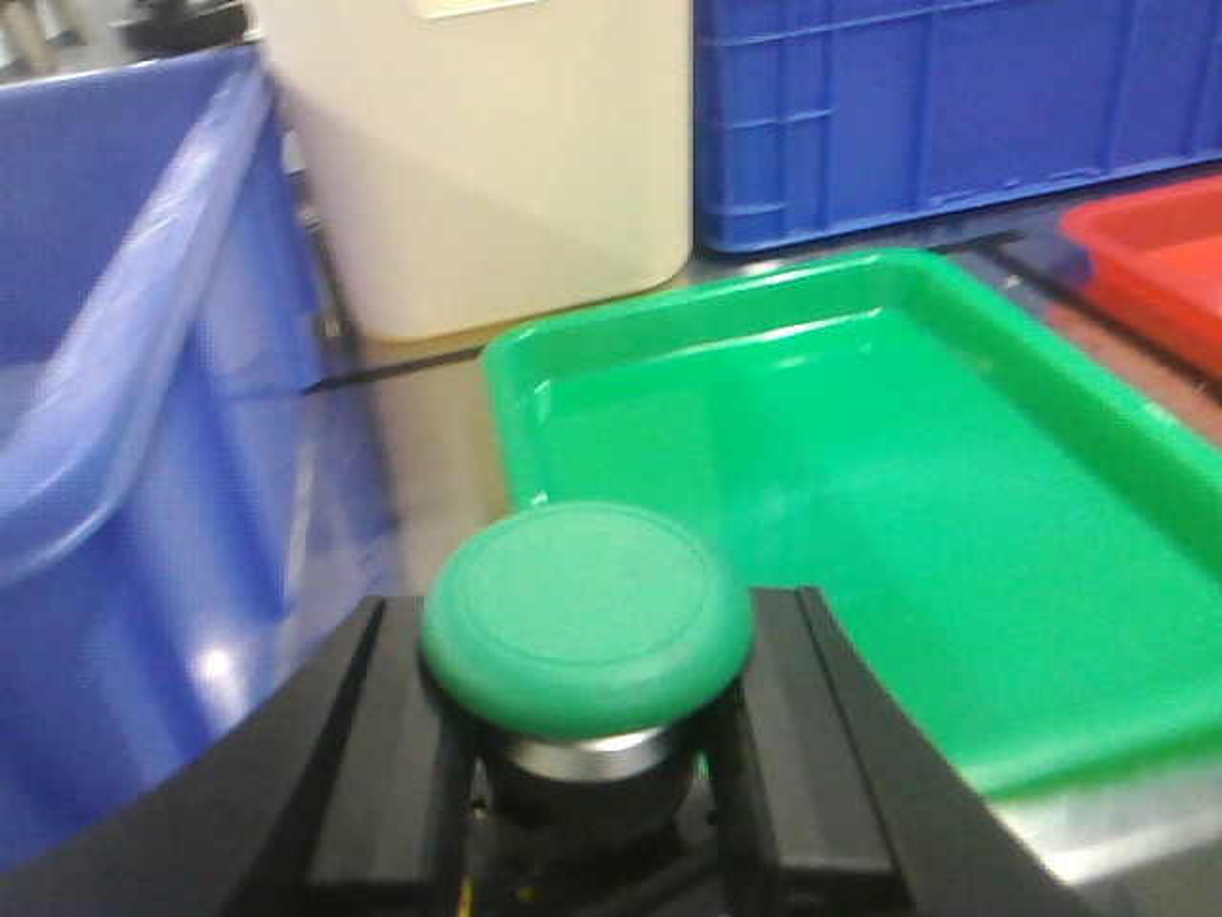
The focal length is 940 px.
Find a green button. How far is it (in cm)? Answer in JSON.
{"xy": [583, 619], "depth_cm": 10.6}
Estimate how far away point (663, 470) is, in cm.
44.1
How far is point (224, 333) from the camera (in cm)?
35.9
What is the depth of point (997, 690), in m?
0.313
